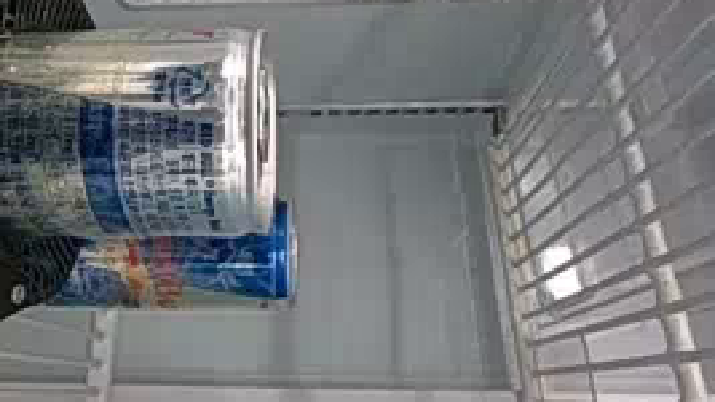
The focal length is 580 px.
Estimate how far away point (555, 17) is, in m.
0.323
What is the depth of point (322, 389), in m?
0.376
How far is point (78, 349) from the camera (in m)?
0.393
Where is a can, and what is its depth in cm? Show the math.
Pixel: (89, 135)
Opposite edges: (33, 36), (33, 234)
Span in pixels = 234 − 36 = 198 px
Physical span ≈ 5.1 cm
Depth = focal length × physical span ÷ span in pixels = 580 × 5.1 ÷ 198 = 14.9 cm
